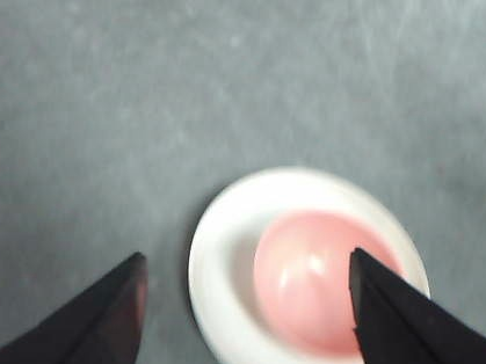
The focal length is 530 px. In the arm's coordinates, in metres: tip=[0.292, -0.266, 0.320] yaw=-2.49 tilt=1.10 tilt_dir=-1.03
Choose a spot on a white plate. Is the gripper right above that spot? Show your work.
White plate: at (224, 256)
Spot straight below the gripper: below the picture
Error right in the picture ≈ 0.036 m
Error up in the picture ≈ 0.160 m
Picture right, in the arm's axes = (cos(yaw), sin(yaw)) = (cos(-2.49), sin(-2.49)) = (-0.795, -0.606)
Picture up, in the arm's axes = (-sin(yaw), cos(yaw)) = (0.606, -0.795)
Move = error right × picture right + error up × picture up = 0.036 × (-0.795, -0.606) + 0.160 × (0.606, -0.795) = (0.068, -0.149) m
Goal = tip + move = (0.292, -0.266) + (0.068, -0.149) = (0.360, -0.415) m
Distance to move = √(0.068² + (-0.149)²) = 0.164 m
Lined up (within 0.02 m)? 0.164 ≥ 0.02, so no
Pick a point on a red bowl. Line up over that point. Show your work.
Red bowl: at (310, 282)
Spot straight below the gripper: below the picture
Error right in the picture ≈ 0.109 m
Error up in the picture ≈ 0.147 m
Picture right, in the arm's axes = (cos(yaw), sin(yaw)) = (cos(-2.49), sin(-2.49)) = (-0.795, -0.606)
Picture up, in the arm's axes = (-sin(yaw), cos(yaw)) = (0.606, -0.795)
Move = error right × picture right + error up × picture up = 0.109 × (-0.795, -0.606) + 0.147 × (0.606, -0.795) = (0.002, -0.183) m
Goal = tip + move = (0.292, -0.266) + (0.002, -0.183) = (0.294, -0.449) m
Distance to move = √(0.002² + (-0.183)²) = 0.183 m
Lined up before the move (within 0.02 m)? 0.183 ≥ 0.02, so no
